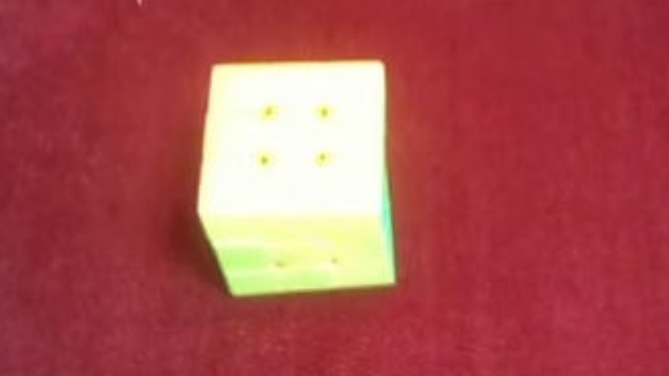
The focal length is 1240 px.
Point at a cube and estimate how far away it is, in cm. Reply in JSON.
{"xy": [291, 177], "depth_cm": 36.7}
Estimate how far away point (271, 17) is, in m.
0.48
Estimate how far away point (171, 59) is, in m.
0.47
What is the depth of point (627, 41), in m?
0.46
